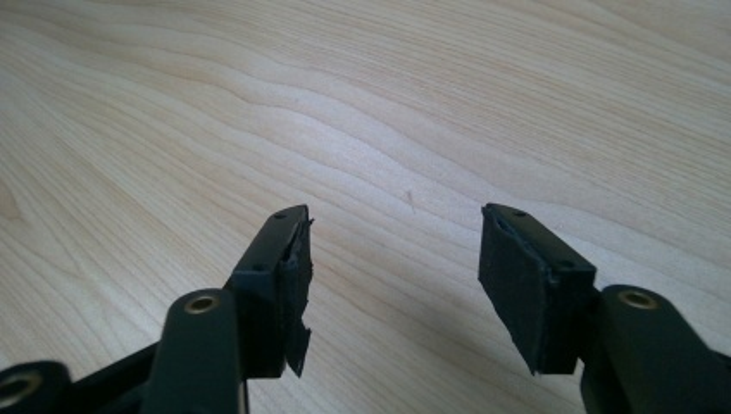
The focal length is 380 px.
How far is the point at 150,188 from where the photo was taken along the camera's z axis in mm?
174

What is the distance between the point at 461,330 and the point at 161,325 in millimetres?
115

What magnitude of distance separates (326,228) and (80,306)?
10.8 cm

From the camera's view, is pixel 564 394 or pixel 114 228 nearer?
pixel 564 394

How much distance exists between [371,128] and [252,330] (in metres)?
0.12

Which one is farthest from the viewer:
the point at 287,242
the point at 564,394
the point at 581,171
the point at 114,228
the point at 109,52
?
the point at 109,52

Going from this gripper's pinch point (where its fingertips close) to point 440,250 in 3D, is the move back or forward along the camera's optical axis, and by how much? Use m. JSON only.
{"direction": "forward", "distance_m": 0.030}

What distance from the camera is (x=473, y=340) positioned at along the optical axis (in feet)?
0.42

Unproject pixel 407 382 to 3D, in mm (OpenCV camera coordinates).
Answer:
(14, 59, 125)

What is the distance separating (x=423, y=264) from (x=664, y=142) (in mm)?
107

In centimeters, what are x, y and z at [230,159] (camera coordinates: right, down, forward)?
(-6.2, -2.2, 17.3)

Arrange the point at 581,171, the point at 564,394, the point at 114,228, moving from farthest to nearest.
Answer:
the point at 114,228
the point at 581,171
the point at 564,394

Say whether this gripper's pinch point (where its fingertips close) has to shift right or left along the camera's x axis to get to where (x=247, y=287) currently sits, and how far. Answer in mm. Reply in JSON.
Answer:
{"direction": "left", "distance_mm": 30}

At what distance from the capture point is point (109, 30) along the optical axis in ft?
0.75

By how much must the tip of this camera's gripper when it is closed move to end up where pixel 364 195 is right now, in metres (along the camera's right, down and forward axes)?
(-0.009, -0.011, 0.044)

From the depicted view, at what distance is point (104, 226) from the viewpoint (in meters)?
0.17

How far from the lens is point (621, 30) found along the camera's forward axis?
0.560 ft

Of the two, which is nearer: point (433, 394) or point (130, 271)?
point (433, 394)

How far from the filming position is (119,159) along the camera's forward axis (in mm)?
184

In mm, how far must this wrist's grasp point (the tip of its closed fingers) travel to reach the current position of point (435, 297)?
39

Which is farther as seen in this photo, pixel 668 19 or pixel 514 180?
pixel 668 19

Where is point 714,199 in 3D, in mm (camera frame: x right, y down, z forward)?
(127, -3, 135)

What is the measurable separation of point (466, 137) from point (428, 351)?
8.8 cm

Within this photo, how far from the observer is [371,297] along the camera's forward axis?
13.9 centimetres

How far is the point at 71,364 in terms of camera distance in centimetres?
14.3

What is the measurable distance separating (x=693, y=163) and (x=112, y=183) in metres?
0.25

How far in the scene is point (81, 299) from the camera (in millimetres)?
155
